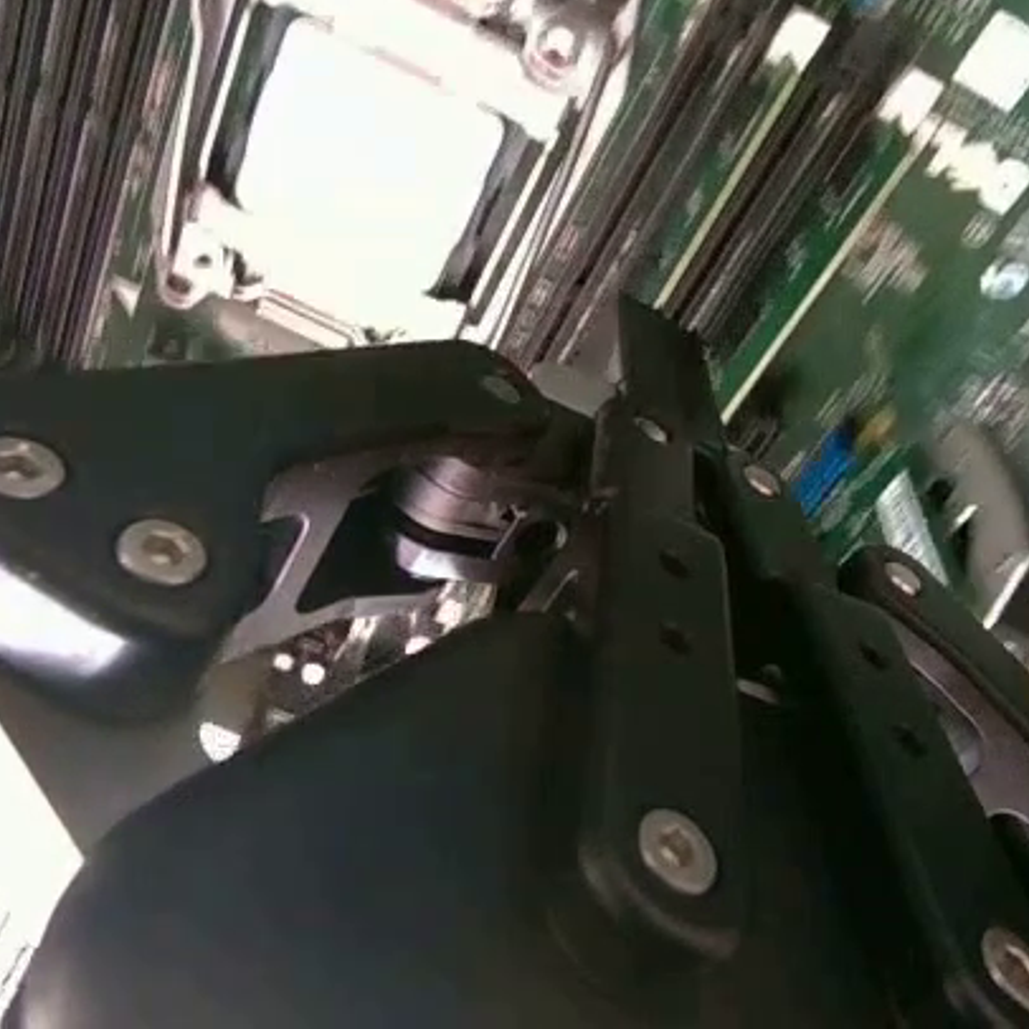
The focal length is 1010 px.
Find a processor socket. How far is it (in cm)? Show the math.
Location: (411, 102)
Endpoints: (205, 50), (563, 205)
Span in pixels = √((563 - 205)² + (205 - 50)²) = 390 px
Actual span ≈ 7.2 cm
Distance = focal length · actual span / span in pixels = 1010 · 7.2 / 390 = 18.6 cm
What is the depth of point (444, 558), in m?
0.11
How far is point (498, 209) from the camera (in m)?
0.20
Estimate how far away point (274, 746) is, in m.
0.07
